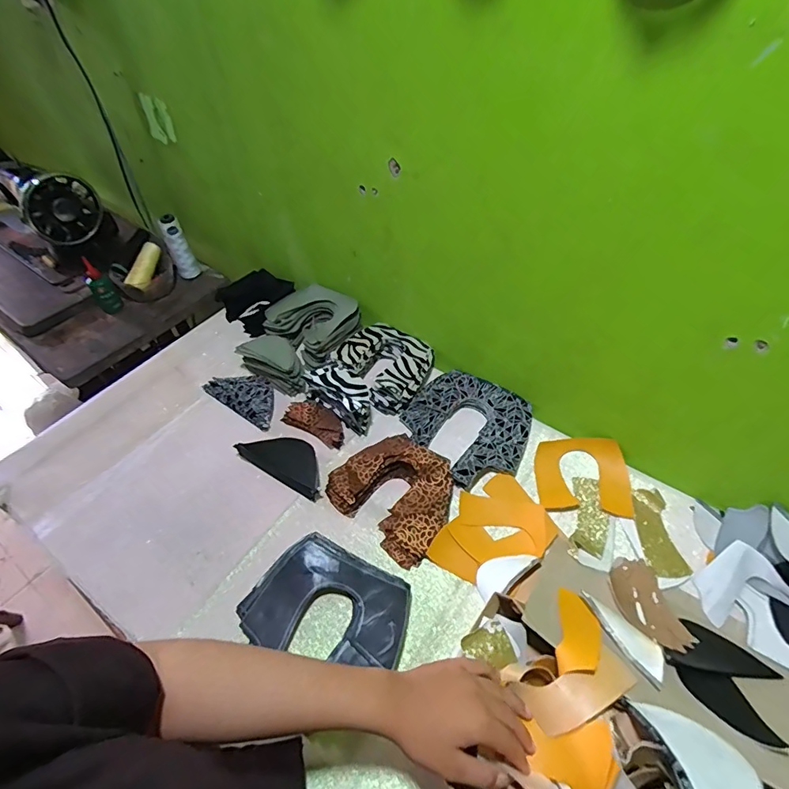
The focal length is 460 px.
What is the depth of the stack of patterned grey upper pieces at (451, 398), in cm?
73.0
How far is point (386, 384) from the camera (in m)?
0.79
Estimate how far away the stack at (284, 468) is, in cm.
70.7
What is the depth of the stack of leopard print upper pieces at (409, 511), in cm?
66.3
